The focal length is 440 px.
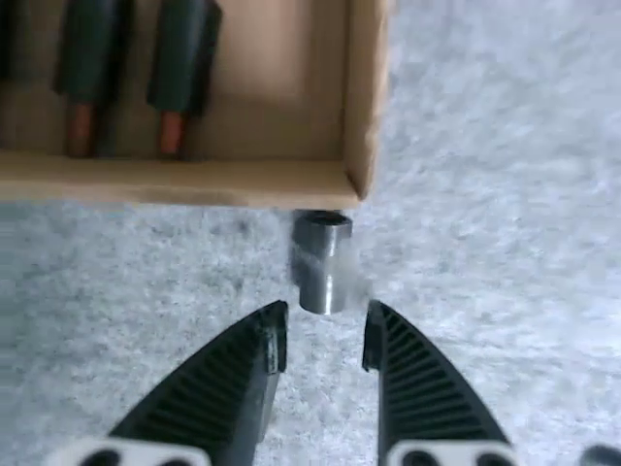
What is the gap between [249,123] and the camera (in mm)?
152

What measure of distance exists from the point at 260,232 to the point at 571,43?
0.419 feet

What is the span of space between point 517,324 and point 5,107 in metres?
0.204

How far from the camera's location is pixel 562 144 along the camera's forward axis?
0.159 m

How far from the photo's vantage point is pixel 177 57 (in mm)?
132

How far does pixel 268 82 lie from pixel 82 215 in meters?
0.083

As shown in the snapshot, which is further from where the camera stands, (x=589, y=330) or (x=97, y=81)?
(x=589, y=330)

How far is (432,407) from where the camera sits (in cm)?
8.7

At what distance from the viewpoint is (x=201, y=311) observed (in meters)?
0.171

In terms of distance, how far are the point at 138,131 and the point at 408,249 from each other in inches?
4.19

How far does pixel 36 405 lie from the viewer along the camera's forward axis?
18.0 centimetres

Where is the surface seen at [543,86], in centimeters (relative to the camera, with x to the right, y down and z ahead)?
(7.8, -5.1, 15.4)

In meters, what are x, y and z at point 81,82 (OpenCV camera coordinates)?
(-0.072, -0.046, 0.133)

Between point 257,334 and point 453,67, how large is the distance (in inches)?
4.37

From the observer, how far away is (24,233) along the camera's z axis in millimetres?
161

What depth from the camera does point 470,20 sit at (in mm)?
148

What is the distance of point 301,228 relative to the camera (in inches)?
6.44

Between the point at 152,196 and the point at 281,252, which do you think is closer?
the point at 152,196

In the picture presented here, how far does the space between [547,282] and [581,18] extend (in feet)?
0.311

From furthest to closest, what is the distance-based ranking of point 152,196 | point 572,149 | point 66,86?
1. point 572,149
2. point 66,86
3. point 152,196

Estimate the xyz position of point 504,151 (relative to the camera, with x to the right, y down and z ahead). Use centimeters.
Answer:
(6.6, -2.9, 15.9)

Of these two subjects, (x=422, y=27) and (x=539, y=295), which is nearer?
(x=422, y=27)

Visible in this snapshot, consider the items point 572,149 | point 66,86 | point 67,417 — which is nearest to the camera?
point 66,86
